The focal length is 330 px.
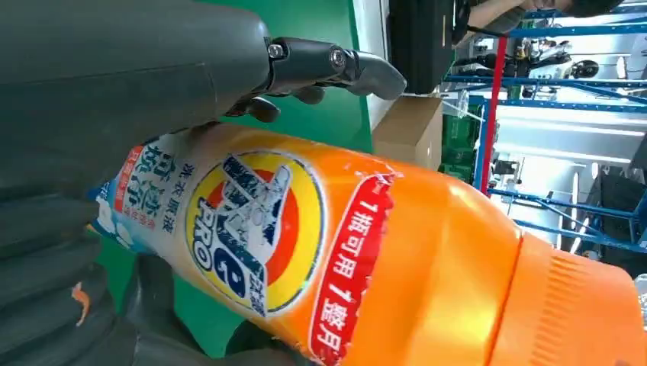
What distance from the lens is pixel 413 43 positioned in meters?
0.744

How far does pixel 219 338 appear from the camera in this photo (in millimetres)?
436

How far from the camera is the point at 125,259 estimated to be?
12.24 inches

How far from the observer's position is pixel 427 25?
72.8 cm

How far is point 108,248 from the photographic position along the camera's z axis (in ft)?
0.973
